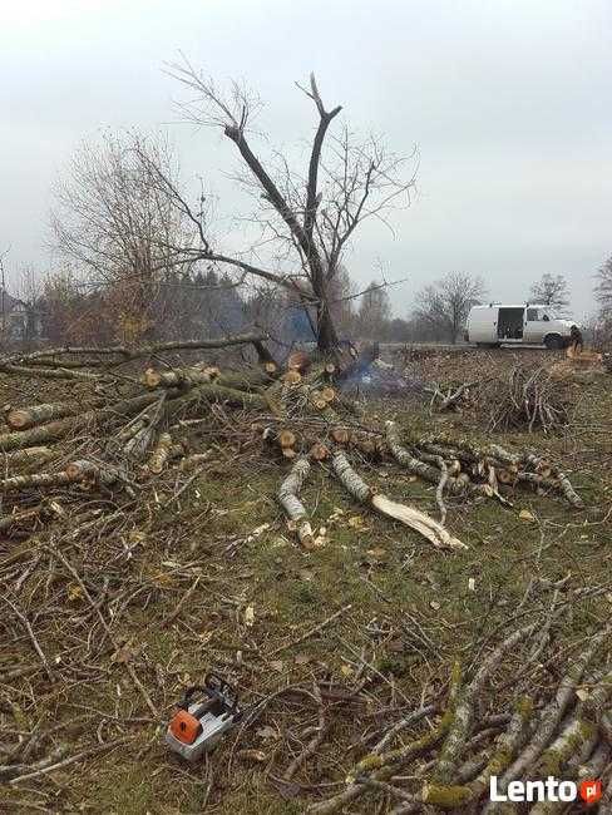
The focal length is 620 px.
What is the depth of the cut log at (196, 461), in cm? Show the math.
Opposite edges: (179, 468), (212, 450)
Real size ≈ 36.0 cm
Size in the image = √((212 - 179)² + (468 - 450)²) = 38 px
Distance = focal length · real size / size in the image = 620 · 36.0 / 38 = 587.4 cm
